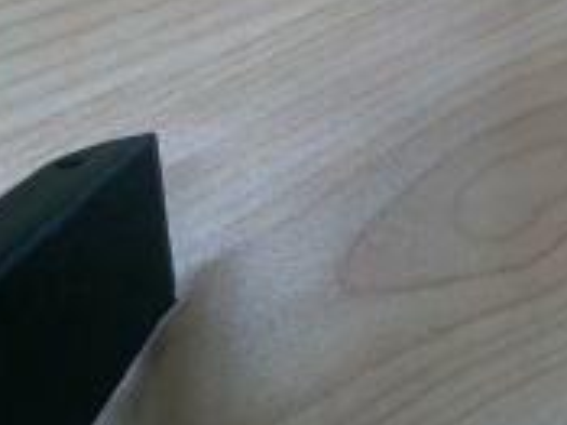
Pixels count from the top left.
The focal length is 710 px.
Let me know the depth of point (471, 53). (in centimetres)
Looks like 12 centimetres.
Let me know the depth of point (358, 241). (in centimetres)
Looks like 11 centimetres.
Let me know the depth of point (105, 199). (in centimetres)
Looks like 8 centimetres.
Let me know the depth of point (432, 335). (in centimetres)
Looks like 10 centimetres.
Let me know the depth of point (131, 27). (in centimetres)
Looks like 13 centimetres.
